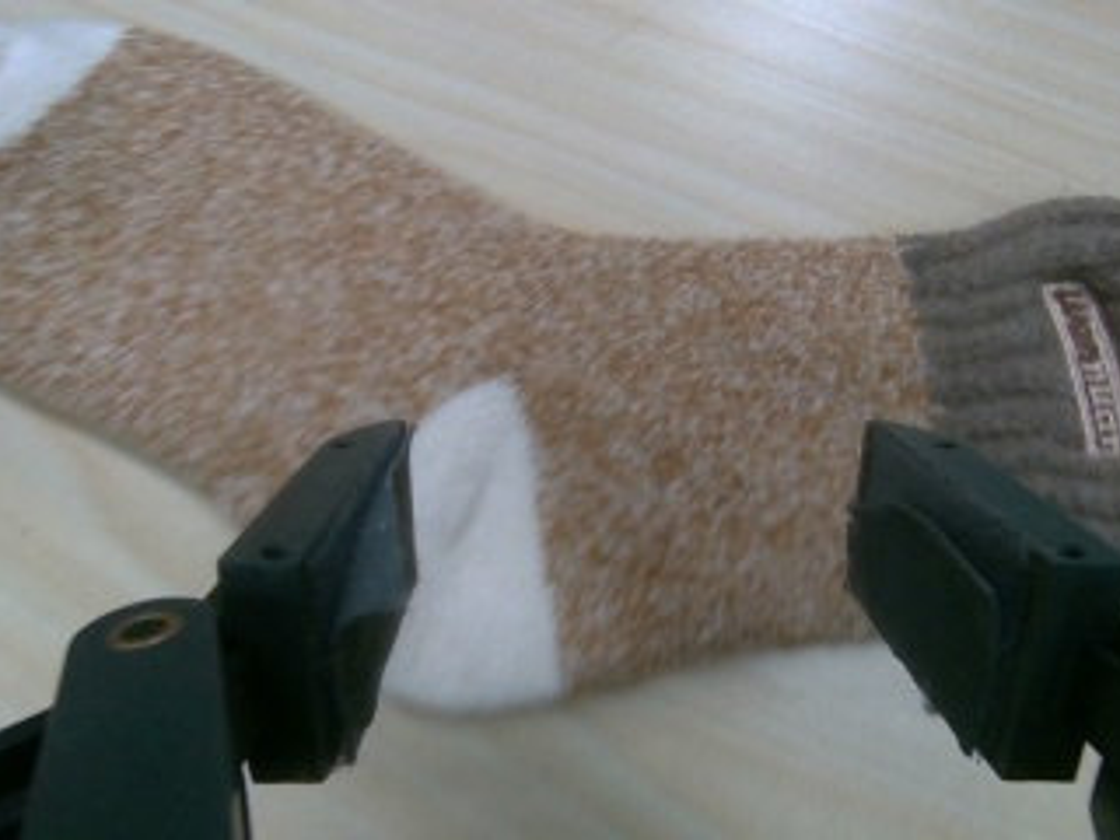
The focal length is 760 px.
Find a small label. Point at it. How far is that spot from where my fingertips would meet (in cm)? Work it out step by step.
Where the fingertips would meet: at (625, 463), depth ≈ 11.2 cm
Small label: at (1090, 369), depth ≈ 16.6 cm
Ahead = object depth - fingertip depth = 16.6 - 11.2 = 5.4 cm
Right of the fingertips ≈ 10.6 cm
Down from the fingertips ≈ -1.8 cm
Straight-line distance = √(ahead² + right² + down²) = √(5.4² + 10.6² + (-1.8)²) = 12.0 cm
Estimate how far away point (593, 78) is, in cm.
19.7
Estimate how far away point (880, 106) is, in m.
0.19
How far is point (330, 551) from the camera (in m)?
0.07
